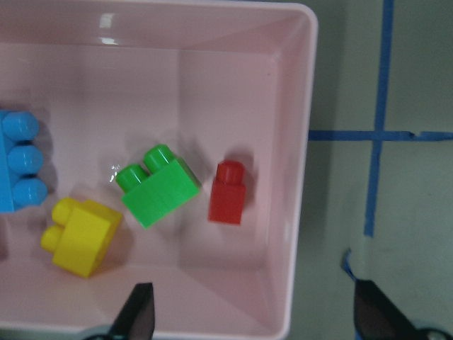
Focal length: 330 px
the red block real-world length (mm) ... 60
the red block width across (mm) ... 32
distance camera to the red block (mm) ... 306
